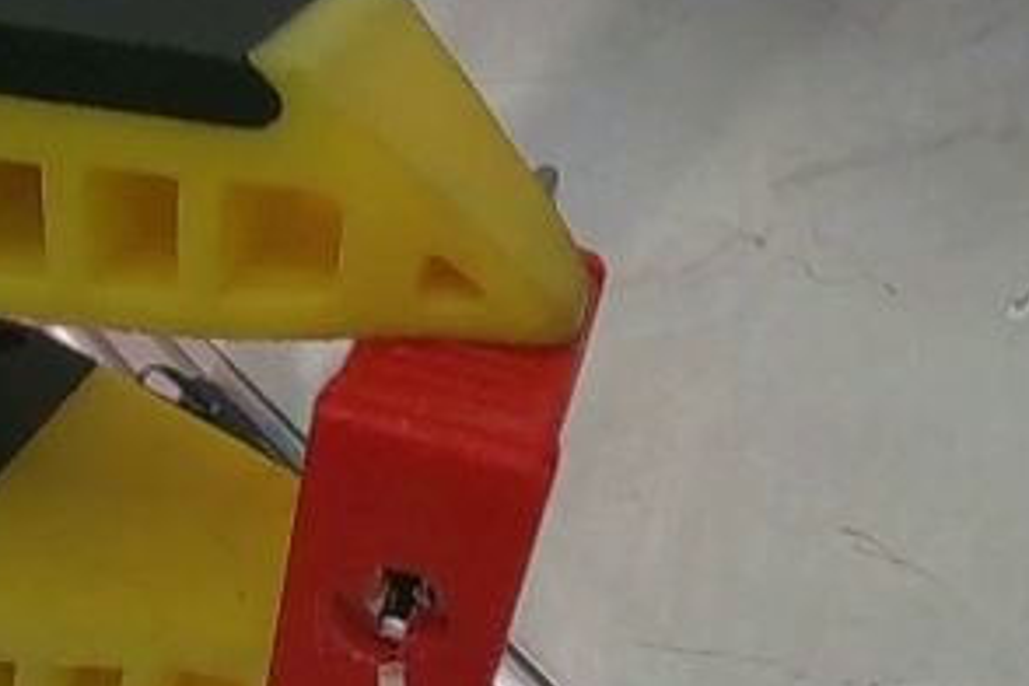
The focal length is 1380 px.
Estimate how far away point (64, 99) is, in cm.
10.6
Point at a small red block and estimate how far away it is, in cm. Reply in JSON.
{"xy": [428, 470], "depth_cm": 11.2}
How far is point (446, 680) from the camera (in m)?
0.123
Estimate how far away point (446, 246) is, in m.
0.118
